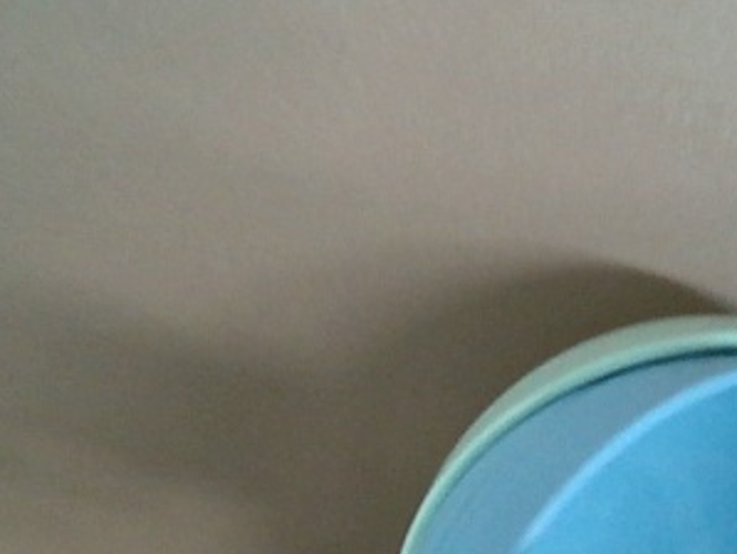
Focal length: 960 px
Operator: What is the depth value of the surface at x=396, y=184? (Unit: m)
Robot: The depth is 0.219 m.
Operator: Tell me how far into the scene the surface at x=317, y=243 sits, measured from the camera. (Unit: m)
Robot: It's roughly 0.225 m from the lens.
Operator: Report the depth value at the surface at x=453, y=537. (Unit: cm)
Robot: Depth: 16.2 cm.
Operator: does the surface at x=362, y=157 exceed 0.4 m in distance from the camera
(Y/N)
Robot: N
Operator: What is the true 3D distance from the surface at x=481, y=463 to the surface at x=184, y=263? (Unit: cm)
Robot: My estimate is 9.4 cm.
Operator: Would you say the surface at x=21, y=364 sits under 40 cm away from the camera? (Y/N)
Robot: Y
